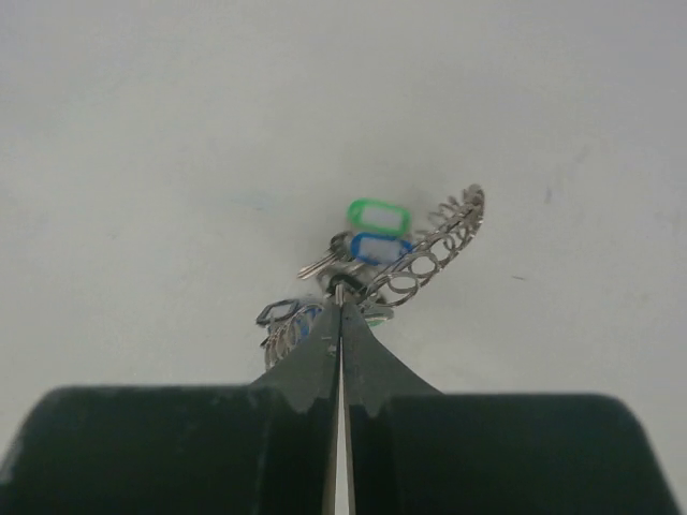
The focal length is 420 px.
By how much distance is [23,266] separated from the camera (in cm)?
32.6

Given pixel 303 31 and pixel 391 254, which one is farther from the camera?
pixel 303 31

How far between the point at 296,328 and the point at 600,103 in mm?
302

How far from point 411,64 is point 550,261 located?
0.631ft

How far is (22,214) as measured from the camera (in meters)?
0.33

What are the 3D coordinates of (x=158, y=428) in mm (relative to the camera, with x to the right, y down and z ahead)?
(-14, 13, 31)

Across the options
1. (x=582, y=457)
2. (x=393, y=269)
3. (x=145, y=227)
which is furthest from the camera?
(x=145, y=227)

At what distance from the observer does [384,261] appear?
1.014 ft

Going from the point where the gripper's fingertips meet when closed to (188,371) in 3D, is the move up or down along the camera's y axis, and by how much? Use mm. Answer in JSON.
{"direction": "down", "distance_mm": 65}

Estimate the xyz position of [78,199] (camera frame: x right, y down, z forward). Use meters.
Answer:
(-0.212, -0.051, 0.331)

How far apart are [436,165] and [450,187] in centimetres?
2.0

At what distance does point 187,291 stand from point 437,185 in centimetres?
21.2

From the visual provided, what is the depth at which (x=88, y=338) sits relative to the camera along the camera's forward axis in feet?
1.05

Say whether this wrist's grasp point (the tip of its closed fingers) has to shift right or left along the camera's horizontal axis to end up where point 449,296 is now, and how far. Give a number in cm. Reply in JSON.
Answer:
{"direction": "right", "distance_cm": 8.2}

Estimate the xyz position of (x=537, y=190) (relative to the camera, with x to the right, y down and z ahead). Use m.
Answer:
(0.152, -0.057, 0.329)

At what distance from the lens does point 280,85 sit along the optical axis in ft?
1.11

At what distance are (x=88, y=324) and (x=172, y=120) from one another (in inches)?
6.84

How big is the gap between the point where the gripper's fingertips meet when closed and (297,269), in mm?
179

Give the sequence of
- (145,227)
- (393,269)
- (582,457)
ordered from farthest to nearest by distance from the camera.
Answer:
(145,227) → (393,269) → (582,457)

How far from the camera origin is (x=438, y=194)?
0.33 m

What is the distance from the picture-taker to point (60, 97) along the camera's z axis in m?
0.34

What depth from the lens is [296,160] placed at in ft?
1.09

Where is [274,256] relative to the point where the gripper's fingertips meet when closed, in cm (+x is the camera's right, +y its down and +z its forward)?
(-5.3, -2.2, 17.7)

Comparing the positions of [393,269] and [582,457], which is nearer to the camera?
[582,457]

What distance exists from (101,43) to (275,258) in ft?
0.76

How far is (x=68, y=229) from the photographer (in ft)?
1.08
